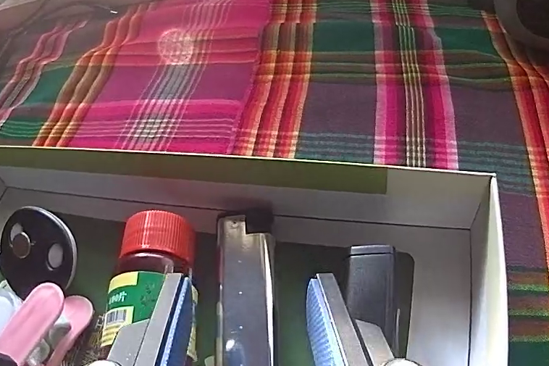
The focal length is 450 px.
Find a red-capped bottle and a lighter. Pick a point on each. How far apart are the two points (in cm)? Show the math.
Red-capped bottle: pixel (150, 264), depth ~ 14.4 cm
Lighter: pixel (246, 311), depth ~ 14.7 cm
Gap across the image ~ 3.6 cm
Depth gap = 14.7 - 14.4 = 0.3 cm
Straight-line distance = sqrt(gap across the image**2 + depth gap**2) = sqrt(3.6**2 + 0.3**2) = 3.6 cm
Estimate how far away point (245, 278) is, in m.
0.155
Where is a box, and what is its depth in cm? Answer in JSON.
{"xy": [483, 268], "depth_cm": 13.3}
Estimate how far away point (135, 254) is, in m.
0.149
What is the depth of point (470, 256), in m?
0.150
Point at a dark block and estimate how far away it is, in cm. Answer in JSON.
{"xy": [375, 280], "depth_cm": 12.9}
